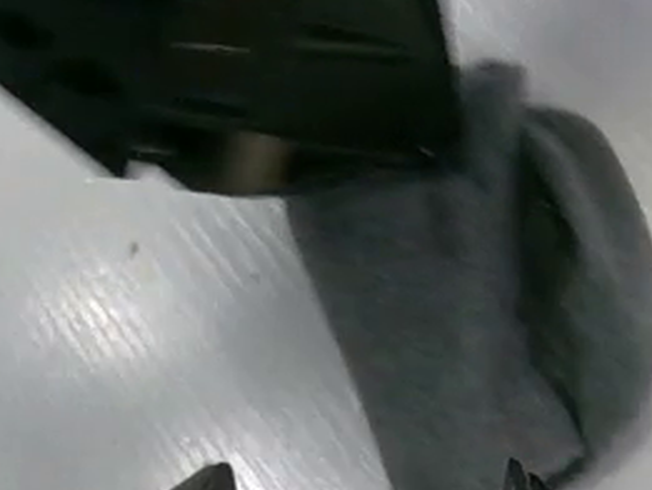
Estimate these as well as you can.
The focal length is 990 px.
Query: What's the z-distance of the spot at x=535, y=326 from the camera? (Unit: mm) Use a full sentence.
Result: Seen from the camera, the spot at x=535, y=326 lies at a depth of 204 millimetres.
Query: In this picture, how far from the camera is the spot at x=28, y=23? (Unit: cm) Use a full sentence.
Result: Relative to the camera, the spot at x=28, y=23 sits at a depth of 14.8 centimetres.
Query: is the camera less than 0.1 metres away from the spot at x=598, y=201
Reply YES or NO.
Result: NO
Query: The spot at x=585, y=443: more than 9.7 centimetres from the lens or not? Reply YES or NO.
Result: YES
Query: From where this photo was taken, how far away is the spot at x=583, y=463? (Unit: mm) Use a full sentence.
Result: The distance from the camera to the spot at x=583, y=463 is 210 millimetres.
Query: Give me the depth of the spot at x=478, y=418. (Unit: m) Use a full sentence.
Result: The camera sees the spot at x=478, y=418 at a depth of 0.192 metres.
